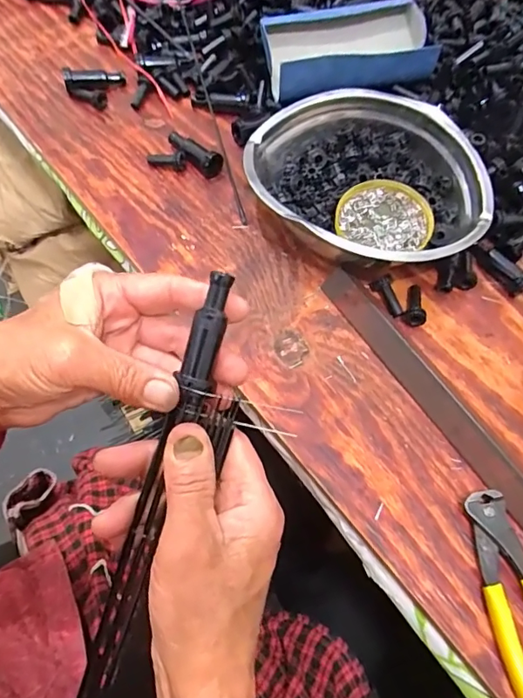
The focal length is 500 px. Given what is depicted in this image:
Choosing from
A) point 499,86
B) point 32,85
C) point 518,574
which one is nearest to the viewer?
point 518,574

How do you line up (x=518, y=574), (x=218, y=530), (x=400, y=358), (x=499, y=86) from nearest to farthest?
(x=218, y=530) → (x=518, y=574) → (x=400, y=358) → (x=499, y=86)

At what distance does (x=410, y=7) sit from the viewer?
1.760 ft

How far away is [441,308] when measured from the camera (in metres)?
0.454

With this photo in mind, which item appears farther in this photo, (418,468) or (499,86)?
(499,86)

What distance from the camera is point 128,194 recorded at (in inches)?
19.67

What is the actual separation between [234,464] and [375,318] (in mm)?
219

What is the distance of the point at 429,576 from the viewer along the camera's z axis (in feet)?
1.139

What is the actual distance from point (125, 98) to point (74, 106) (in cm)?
5.8

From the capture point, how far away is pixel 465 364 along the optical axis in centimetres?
42.5

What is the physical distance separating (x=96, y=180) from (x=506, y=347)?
0.426 meters

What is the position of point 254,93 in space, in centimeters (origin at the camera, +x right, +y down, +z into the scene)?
(-0.7, -28.5, 55.3)

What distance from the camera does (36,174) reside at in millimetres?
853

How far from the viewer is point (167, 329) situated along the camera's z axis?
0.285 meters

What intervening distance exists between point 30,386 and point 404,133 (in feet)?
1.381

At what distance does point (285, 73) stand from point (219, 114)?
10.6 cm

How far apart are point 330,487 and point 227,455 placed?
0.143 metres

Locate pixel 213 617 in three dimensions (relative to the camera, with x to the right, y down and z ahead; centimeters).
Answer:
(-2.1, 11.5, 21.2)

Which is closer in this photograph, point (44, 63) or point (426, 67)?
point (426, 67)

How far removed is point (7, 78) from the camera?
0.578 meters

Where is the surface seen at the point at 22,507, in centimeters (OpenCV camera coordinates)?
(-25.3, 16.7, 52.3)

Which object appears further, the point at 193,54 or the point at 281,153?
the point at 193,54

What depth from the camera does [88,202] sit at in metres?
0.496
